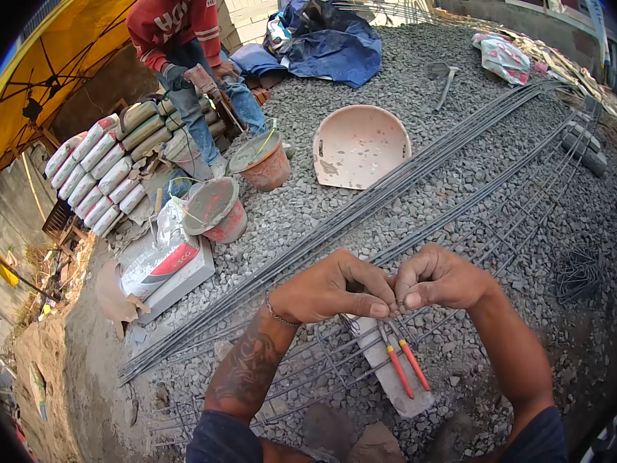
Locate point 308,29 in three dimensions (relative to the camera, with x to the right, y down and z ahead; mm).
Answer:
(-24, -1361, 1165)

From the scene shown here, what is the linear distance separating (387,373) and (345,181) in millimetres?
754

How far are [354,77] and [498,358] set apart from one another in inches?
59.81

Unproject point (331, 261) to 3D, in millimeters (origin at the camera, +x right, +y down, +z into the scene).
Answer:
(22, 29, 227)

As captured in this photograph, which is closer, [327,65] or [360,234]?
[360,234]

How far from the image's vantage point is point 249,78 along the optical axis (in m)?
1.35

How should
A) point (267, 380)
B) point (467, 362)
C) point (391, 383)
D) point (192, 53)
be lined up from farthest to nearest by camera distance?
point (192, 53) → point (467, 362) → point (391, 383) → point (267, 380)

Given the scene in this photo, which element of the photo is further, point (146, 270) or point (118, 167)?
point (118, 167)

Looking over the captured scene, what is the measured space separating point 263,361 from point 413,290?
0.19m

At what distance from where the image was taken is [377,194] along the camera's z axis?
0.85 metres

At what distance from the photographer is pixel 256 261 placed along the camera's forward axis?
35.52 inches

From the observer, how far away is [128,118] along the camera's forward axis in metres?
1.12

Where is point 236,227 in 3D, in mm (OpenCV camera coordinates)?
(-302, -19, 962)

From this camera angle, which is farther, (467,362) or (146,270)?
(146,270)

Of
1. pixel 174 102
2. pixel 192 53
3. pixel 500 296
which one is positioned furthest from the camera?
pixel 174 102

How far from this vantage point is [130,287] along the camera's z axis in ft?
2.67

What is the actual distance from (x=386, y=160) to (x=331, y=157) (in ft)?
0.80

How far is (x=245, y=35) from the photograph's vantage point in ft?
5.50

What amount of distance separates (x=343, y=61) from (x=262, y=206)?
1109mm

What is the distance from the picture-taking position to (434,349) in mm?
549

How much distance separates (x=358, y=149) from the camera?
103.0cm

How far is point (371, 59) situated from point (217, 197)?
1193 mm

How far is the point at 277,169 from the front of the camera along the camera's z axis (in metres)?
1.00
